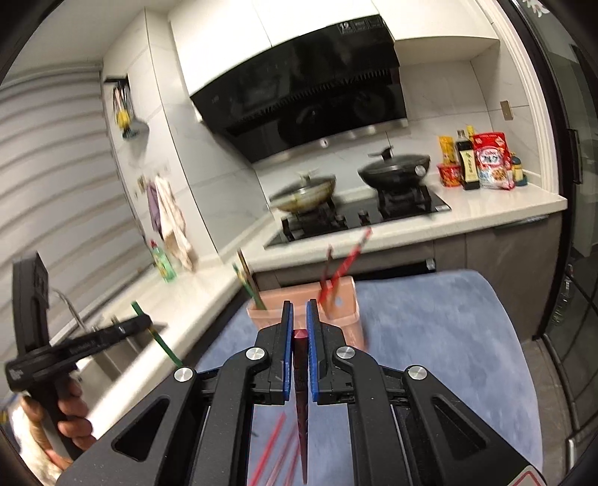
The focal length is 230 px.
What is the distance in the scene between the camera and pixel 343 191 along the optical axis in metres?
1.253

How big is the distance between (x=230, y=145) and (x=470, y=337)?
4.230ft

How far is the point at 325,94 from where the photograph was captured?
873 millimetres

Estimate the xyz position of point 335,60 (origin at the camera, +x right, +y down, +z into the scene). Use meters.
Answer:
(0.131, -0.729, 0.656)

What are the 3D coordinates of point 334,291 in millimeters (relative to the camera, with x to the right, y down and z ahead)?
(59, 70, 398)

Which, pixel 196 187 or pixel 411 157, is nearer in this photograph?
pixel 411 157

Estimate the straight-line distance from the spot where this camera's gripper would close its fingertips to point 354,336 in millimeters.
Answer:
276

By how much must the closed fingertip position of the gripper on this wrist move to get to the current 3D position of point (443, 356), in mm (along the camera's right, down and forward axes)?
(244, 145, 185)

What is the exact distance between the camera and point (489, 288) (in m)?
0.392

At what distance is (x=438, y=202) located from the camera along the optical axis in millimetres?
772

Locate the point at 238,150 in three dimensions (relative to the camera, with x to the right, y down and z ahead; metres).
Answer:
(-0.348, -0.564, 1.183)

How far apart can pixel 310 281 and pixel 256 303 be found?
17.96 inches

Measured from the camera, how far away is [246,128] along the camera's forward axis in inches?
40.53

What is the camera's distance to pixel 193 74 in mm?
757

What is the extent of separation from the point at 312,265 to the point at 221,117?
2.576 feet

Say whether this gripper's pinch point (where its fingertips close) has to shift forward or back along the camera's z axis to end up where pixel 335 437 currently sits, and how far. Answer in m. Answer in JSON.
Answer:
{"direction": "forward", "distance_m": 0.128}

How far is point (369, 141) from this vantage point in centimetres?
108.7

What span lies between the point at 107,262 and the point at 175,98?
82.0cm

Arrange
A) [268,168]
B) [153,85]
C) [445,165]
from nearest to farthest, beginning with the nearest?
1. [153,85]
2. [445,165]
3. [268,168]

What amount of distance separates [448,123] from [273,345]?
4.413 ft

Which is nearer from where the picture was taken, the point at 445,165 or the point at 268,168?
the point at 445,165

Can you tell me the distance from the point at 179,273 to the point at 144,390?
76.3cm

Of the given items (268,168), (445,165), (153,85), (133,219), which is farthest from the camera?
(268,168)

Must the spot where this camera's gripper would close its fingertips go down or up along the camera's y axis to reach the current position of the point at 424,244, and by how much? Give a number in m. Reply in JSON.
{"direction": "up", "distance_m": 0.058}

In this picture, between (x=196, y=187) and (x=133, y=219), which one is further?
(x=133, y=219)

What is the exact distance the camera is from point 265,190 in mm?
1376

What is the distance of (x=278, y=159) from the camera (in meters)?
1.210
